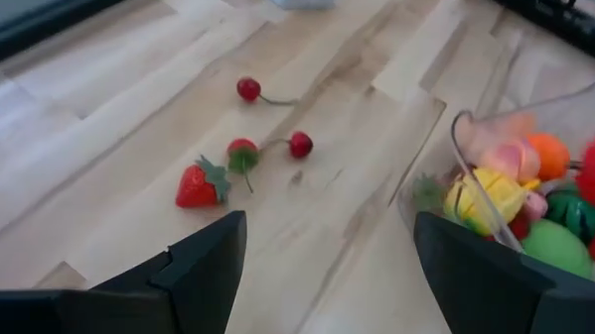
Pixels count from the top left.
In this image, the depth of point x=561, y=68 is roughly 464 mm.
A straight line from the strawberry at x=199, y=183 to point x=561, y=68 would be 537 mm long.
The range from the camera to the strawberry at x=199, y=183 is 246 mm.
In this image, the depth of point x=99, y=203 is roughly 253 mm.
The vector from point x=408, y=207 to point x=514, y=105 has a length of 230 mm.
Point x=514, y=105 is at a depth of 404 mm.
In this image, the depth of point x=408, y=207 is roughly 304 mm.
